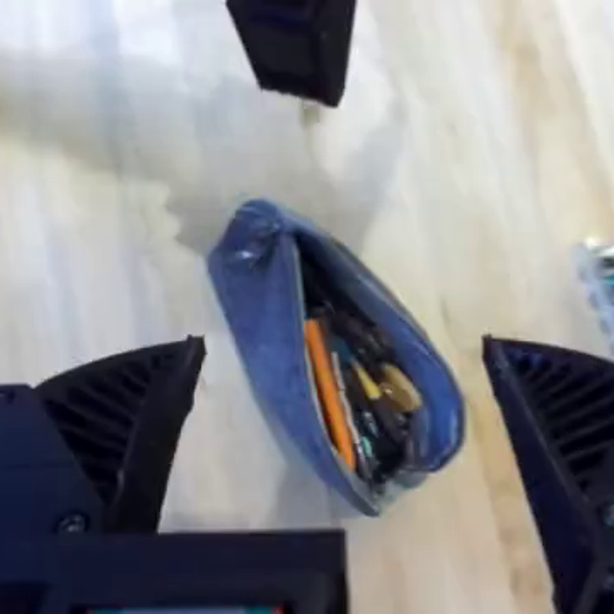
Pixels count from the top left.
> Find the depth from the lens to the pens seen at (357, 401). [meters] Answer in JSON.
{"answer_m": 0.457}
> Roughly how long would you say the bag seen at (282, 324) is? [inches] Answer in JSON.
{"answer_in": 9.0}
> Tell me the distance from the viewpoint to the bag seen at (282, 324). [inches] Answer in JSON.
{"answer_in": 16.3}
